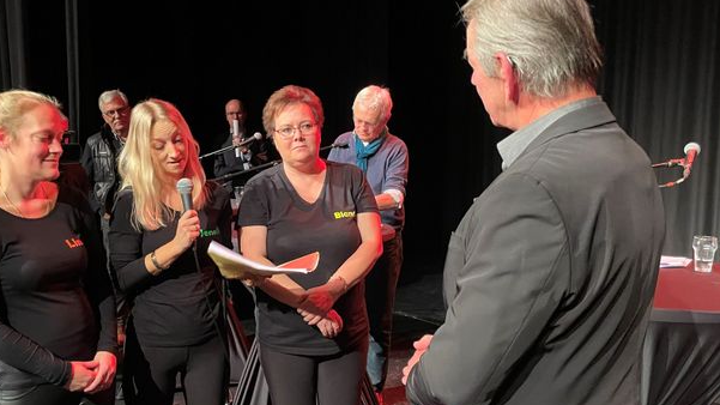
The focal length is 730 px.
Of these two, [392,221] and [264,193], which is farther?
[392,221]

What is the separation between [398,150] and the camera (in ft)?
12.7

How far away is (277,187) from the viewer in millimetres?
2410

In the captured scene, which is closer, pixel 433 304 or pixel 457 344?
pixel 457 344

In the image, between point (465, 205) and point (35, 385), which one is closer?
point (35, 385)

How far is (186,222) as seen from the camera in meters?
2.14

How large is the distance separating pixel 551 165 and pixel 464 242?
19cm

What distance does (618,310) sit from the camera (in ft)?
3.64

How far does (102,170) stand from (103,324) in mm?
3028

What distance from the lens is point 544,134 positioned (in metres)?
1.12

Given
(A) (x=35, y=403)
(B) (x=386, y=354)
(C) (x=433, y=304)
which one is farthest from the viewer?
(C) (x=433, y=304)

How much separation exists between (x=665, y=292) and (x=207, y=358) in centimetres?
145

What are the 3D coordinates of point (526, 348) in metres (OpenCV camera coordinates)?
(0.24, 0.21, 1.08)

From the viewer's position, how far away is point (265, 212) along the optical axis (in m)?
2.39

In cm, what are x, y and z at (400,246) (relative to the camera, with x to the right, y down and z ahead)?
(23, 24, 407)

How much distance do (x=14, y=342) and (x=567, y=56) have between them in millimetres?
1500

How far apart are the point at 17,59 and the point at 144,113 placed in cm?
319

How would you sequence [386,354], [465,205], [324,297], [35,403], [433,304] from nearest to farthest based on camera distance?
[35,403], [324,297], [386,354], [433,304], [465,205]

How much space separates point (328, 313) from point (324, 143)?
230 inches

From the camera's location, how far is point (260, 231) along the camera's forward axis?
2.38 metres

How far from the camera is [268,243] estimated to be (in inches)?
93.3

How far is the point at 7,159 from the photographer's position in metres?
1.89

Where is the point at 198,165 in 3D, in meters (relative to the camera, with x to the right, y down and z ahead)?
(-0.54, -0.12, 2.41)
